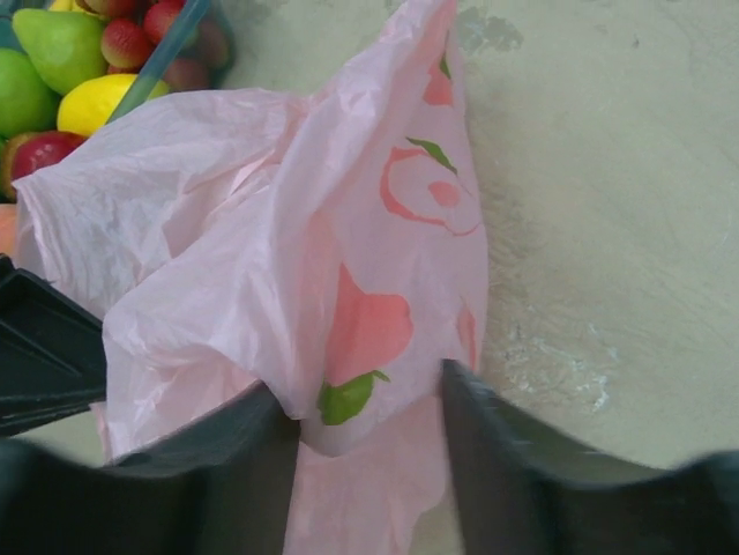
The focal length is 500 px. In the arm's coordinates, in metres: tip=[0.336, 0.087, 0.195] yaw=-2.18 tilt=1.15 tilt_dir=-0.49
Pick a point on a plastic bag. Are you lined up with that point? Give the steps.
Plastic bag: pixel (325, 291)
Where the gripper would land if lowered straight down: (373, 373)
Offset right in the image ≈ -0.007 m
Offset up in the image ≈ 0.019 m
Image right, in the arm's axes = (cos(yaw), sin(yaw)) = (cos(-2.18), sin(-2.18)) = (-0.572, -0.820)
Image up, in the arm's axes = (-sin(yaw), cos(yaw)) = (0.820, -0.572)
Move = offset right * image right + offset up * image up = -0.007 * (-0.572, -0.820) + 0.019 * (0.820, -0.572) = (0.020, -0.005) m
Target = tip + move = (0.336, 0.087) + (0.020, -0.005) = (0.356, 0.082) m
Length of the move = sqrt(0.020^2 + (-0.005)^2) = 0.021 m
Lined up (within 0.02 m)? 0.021 >= 0.02, so no
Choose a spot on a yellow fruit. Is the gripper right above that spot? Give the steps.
Yellow fruit: pixel (87, 109)
Where the gripper would land if lowered straight down: (373, 373)
Offset right in the image ≈ -0.272 m
Offset up in the image ≈ 0.238 m
Image right, in the arm's axes = (cos(yaw), sin(yaw)) = (cos(-2.18), sin(-2.18)) = (-0.572, -0.820)
Image up, in the arm's axes = (-sin(yaw), cos(yaw)) = (0.820, -0.572)
Move = offset right * image right + offset up * image up = -0.272 * (-0.572, -0.820) + 0.238 * (0.820, -0.572) = (0.351, 0.087) m
Target = tip + move = (0.336, 0.087) + (0.351, 0.087) = (0.687, 0.174) m
Length of the move = sqrt(0.351^2 + 0.087^2) = 0.362 m
Lined up (within 0.02 m)? 0.362 >= 0.02, so no
